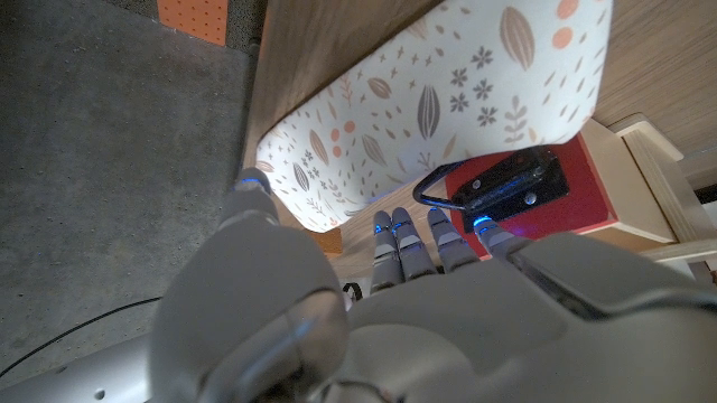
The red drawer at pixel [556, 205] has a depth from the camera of 17 centimeters.
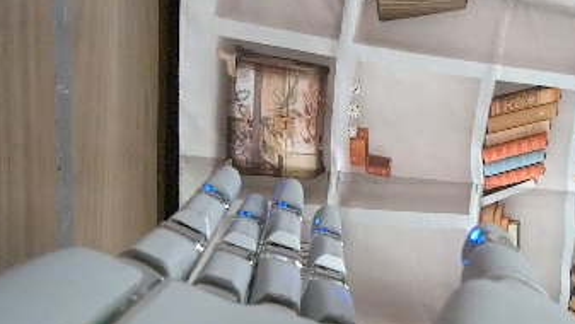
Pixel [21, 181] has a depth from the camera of 21 centimeters.
